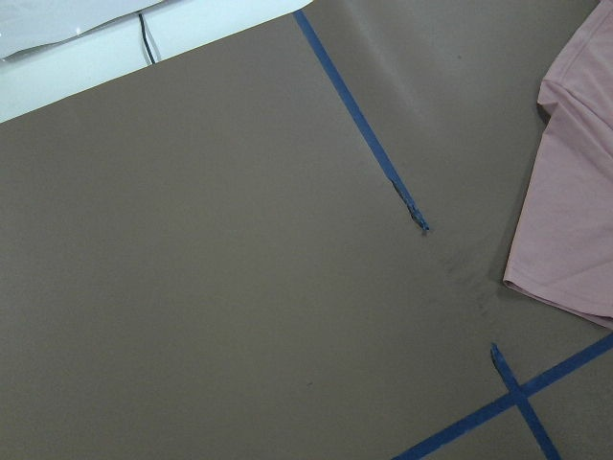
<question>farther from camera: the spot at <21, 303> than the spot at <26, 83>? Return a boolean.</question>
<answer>False</answer>
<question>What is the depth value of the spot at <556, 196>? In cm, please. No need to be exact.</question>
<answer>40</answer>
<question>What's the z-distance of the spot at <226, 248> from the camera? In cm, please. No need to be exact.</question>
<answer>38</answer>
